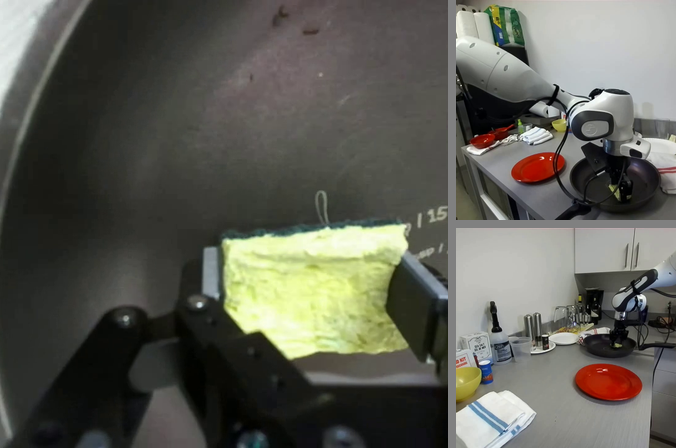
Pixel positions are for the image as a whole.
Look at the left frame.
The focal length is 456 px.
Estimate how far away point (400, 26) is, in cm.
15.3
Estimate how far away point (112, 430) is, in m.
0.089
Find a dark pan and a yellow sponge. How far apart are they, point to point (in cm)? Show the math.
Dark pan: at (117, 174), depth ≈ 16.2 cm
Yellow sponge: at (316, 299), depth ≈ 15.7 cm
Difference in the image plane ≈ 8.2 cm
Depth difference = 16.2 − 15.7 = 0.5 cm
Distance = √(difference in the image plane² + depth difference²) = √(8.2² + 0.5²) = 8.2 cm
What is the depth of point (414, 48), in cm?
15.5
